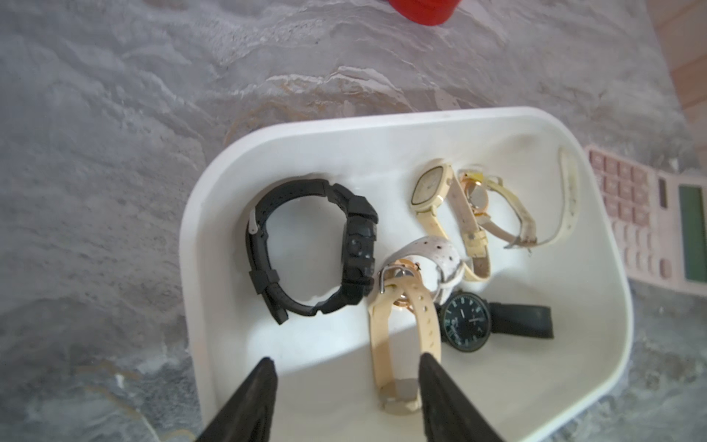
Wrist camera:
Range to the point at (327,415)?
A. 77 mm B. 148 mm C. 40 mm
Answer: B
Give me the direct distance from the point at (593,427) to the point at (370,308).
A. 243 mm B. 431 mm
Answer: A
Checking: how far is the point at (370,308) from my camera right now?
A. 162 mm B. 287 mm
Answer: A
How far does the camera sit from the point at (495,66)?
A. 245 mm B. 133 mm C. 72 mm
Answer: A
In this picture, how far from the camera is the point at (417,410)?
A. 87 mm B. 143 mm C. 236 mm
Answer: B
